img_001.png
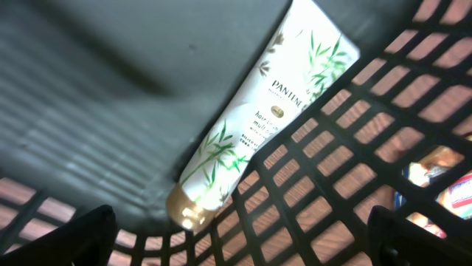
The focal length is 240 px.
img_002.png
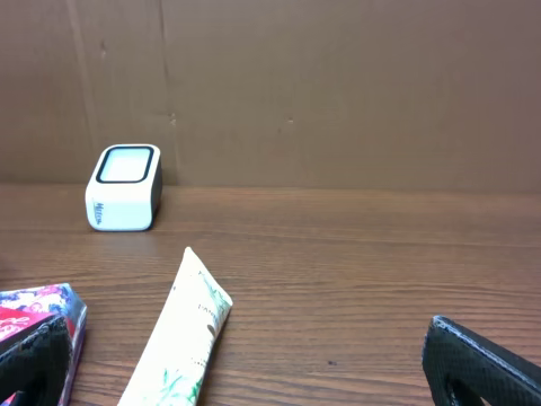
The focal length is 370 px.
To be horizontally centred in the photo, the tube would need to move right.
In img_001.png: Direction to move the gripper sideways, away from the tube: left.
